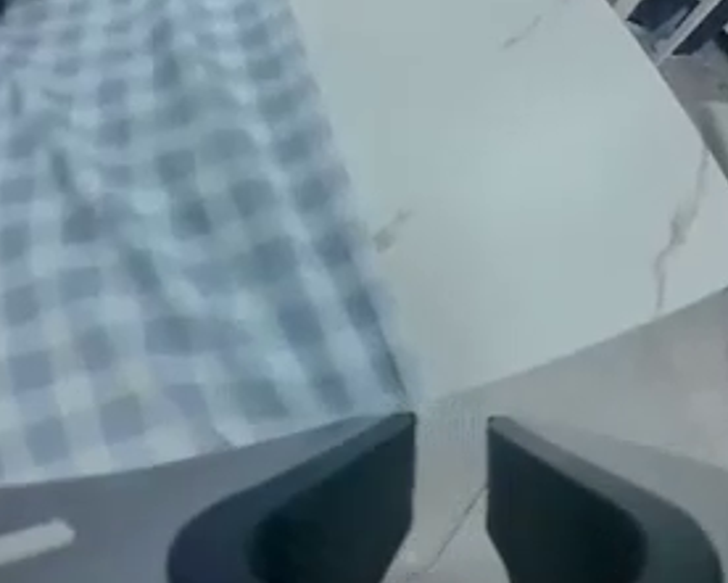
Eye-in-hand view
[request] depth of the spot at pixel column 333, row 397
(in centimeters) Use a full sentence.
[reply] Looking through the camera, the spot at pixel column 333, row 397 is about 12.3 centimeters away.
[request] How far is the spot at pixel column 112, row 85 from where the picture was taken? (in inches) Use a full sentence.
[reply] In this image, the depth of the spot at pixel column 112, row 85 is roughly 5.6 inches.
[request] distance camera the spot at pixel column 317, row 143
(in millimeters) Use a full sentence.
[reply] The estimated depth of the spot at pixel column 317, row 143 from the camera is 146 millimeters.
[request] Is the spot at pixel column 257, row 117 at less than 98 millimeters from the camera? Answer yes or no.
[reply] no
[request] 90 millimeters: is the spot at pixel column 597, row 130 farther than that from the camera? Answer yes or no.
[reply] yes
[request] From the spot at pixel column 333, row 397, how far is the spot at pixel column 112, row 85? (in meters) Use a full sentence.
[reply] A straight line from the spot at pixel column 333, row 397 to the spot at pixel column 112, row 85 would be 0.148 meters long.
